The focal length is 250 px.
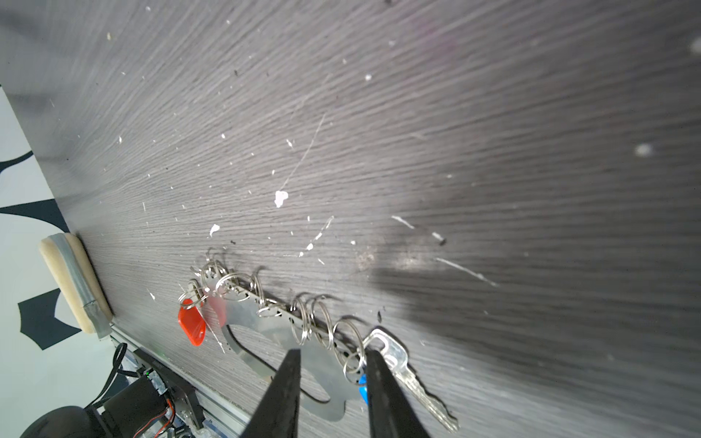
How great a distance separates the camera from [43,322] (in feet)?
1.59

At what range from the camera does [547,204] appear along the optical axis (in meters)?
0.07

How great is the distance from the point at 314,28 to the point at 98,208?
1.227ft

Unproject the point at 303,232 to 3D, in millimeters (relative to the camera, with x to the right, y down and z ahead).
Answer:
(-16, 5, 127)

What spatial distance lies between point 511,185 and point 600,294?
37 mm

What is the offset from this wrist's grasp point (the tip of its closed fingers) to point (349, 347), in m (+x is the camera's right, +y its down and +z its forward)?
(0.009, 0.012, 0.035)

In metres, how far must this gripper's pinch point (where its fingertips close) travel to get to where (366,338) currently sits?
0.03

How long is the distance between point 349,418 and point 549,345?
0.398 feet

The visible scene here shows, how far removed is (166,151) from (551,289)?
8.88 inches

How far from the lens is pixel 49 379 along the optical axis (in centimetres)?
49.3

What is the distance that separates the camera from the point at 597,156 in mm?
62

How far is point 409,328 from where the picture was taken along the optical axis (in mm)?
108

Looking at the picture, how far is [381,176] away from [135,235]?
0.29 metres

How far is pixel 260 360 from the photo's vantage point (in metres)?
0.19

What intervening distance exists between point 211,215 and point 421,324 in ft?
0.48

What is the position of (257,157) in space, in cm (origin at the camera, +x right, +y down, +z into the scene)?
(-4.1, -3.1, 12.9)

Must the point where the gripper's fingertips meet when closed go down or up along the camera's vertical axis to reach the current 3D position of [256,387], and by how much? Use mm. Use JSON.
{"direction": "down", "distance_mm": 83}

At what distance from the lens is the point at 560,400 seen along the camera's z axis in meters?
0.08

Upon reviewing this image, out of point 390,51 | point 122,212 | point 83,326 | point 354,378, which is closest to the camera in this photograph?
point 390,51

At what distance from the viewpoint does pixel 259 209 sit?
140mm

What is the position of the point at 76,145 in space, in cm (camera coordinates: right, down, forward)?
(-30.1, -8.5, 28.7)

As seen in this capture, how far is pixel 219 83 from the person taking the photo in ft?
0.42

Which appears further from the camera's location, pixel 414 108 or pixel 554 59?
pixel 414 108

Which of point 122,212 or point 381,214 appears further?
point 122,212

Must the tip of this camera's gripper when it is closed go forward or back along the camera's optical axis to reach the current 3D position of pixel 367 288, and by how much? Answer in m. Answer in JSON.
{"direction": "forward", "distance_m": 0.020}

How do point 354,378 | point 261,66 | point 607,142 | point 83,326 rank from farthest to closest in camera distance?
point 83,326 > point 354,378 > point 261,66 > point 607,142

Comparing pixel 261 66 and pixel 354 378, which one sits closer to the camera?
pixel 261 66
